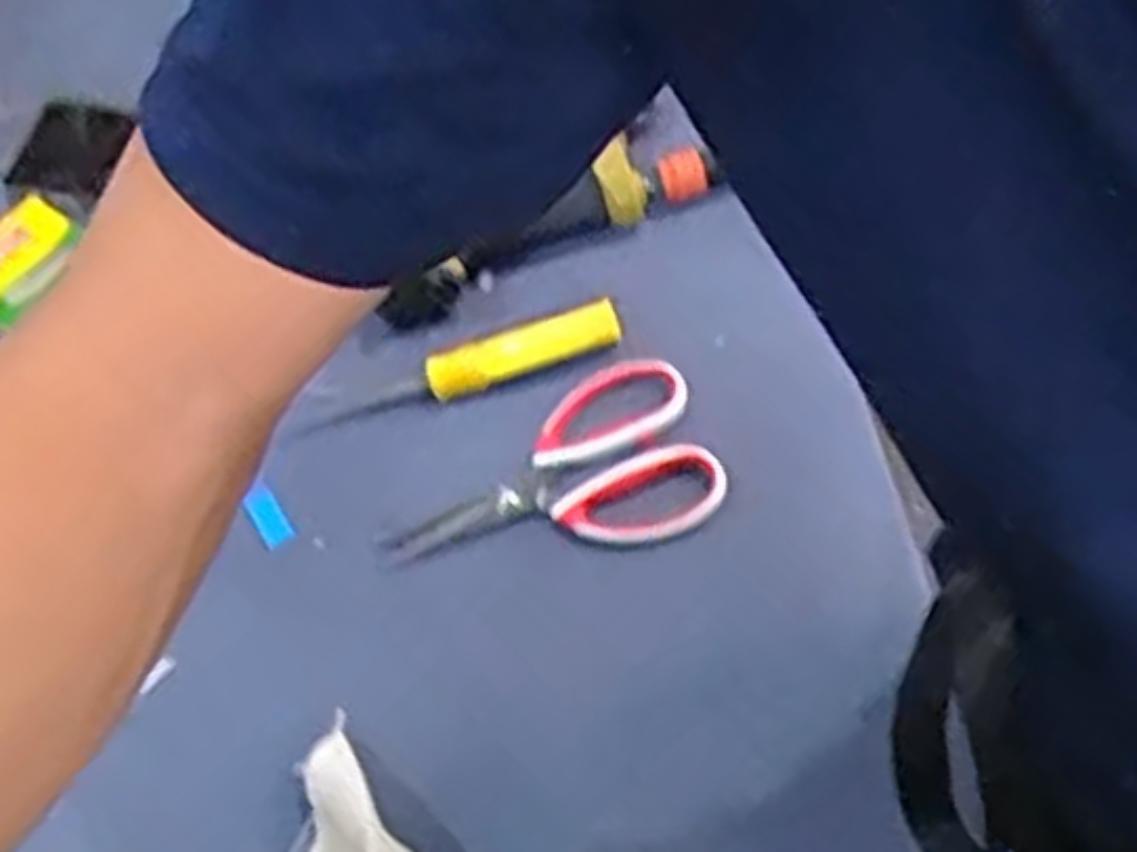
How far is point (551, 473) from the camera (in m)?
0.759
